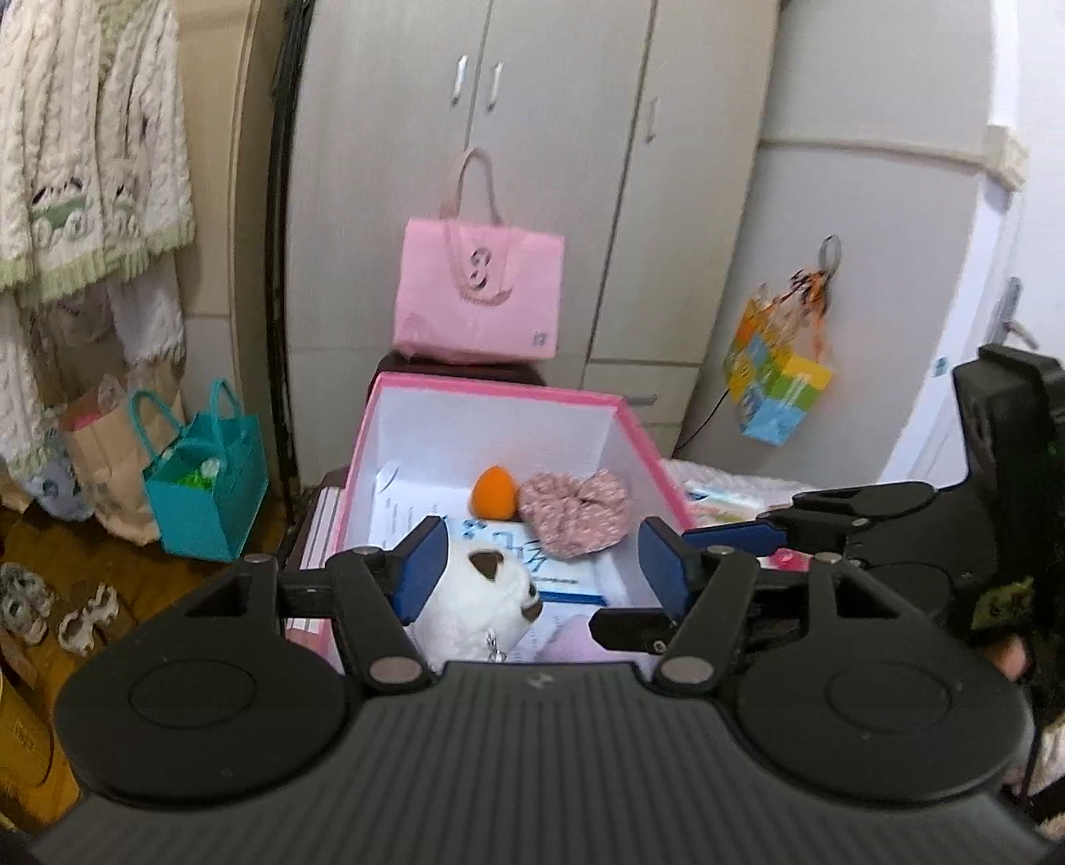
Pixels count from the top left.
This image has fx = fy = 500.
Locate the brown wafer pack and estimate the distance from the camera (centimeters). No brown wafer pack in view, so I can't say.
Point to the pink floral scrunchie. column 574, row 511
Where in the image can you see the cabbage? No cabbage in view, so I can't say.
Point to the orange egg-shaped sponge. column 494, row 493
